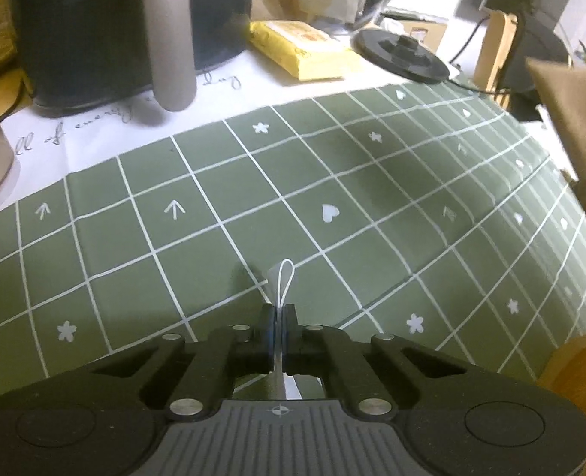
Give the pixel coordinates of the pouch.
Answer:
(583,125)

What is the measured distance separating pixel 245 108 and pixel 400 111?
173 mm

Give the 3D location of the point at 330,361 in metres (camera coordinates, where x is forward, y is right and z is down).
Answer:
(0.086, 0.011, 0.035)

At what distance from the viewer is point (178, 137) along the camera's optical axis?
0.801 ft

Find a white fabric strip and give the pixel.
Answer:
[281,286]

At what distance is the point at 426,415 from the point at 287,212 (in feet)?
0.589

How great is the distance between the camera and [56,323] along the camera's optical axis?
150 mm

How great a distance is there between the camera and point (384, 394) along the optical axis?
2.58 inches

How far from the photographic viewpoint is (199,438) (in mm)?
51

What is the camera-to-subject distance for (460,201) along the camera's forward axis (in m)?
0.264

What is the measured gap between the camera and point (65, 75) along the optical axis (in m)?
0.199

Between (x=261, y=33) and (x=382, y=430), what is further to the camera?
(x=261, y=33)

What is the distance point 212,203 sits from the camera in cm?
21.5

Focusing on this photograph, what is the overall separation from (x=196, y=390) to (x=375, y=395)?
41 mm

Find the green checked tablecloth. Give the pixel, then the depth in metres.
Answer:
[205, 228], 0.205 metres

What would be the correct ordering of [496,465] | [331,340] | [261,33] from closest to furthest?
[496,465], [331,340], [261,33]

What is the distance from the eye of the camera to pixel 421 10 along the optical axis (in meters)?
0.788

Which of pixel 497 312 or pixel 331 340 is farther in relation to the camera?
pixel 497 312

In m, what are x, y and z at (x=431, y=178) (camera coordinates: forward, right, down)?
(0.272, 0.128, -0.055)

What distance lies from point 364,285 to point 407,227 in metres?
0.065
